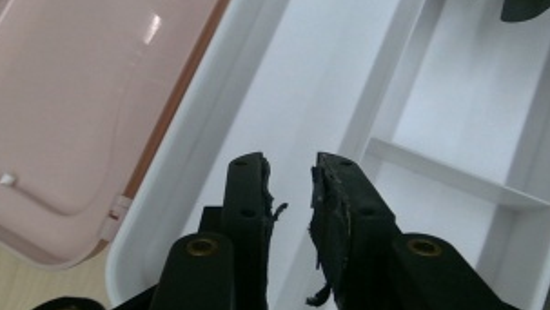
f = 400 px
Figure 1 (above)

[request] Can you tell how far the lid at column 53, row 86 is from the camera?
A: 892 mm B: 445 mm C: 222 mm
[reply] C
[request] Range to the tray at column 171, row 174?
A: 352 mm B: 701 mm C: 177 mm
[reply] C
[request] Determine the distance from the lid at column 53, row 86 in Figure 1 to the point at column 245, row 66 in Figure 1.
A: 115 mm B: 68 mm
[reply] A
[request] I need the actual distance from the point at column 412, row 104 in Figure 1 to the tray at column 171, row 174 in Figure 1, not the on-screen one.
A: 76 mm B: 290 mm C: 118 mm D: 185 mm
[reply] C
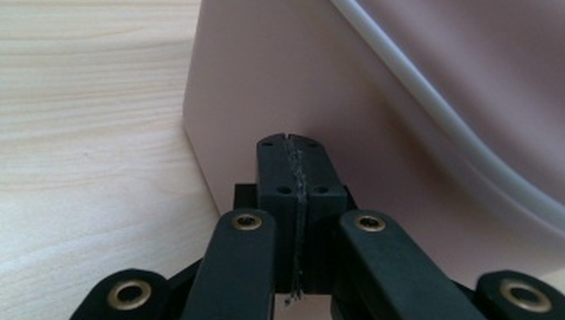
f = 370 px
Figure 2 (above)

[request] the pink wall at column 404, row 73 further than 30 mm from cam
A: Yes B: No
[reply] A
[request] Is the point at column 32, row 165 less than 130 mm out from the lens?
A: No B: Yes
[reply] A
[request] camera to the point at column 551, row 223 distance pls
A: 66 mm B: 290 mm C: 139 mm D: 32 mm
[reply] A
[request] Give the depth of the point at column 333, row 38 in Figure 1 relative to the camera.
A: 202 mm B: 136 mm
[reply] A
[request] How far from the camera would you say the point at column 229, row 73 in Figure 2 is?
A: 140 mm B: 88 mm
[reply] A
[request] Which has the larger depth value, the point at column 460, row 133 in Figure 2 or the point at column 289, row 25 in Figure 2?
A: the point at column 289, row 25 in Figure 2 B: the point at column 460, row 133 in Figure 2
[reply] A
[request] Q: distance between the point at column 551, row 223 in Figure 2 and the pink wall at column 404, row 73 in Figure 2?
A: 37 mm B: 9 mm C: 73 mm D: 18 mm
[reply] A
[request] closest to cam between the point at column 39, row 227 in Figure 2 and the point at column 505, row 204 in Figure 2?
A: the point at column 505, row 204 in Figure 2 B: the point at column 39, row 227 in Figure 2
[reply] A
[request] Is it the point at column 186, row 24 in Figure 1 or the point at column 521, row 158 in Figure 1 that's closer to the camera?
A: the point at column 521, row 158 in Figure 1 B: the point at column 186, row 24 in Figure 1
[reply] A
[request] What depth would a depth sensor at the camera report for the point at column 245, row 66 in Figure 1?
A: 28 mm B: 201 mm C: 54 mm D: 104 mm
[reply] B
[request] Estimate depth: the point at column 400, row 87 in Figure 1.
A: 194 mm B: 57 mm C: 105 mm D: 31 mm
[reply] A
